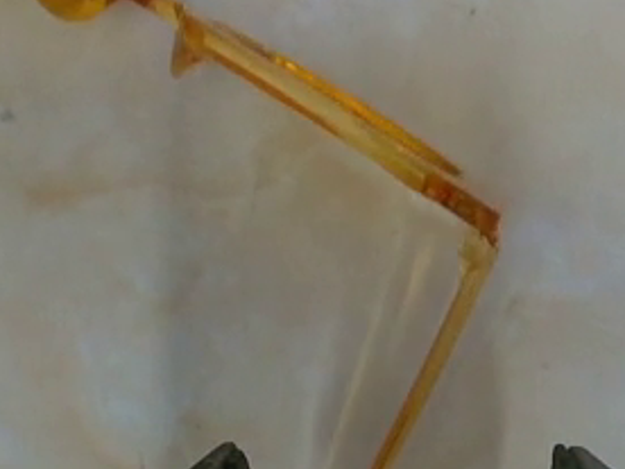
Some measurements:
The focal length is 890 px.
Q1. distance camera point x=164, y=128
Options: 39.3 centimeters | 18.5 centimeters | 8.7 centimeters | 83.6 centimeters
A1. 18.5 centimeters

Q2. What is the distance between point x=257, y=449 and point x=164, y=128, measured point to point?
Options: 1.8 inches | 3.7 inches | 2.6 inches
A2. 2.6 inches

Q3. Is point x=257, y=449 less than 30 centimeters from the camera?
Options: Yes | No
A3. Yes

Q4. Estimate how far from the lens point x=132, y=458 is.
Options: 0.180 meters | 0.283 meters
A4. 0.180 meters

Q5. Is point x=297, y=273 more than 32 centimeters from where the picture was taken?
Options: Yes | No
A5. No

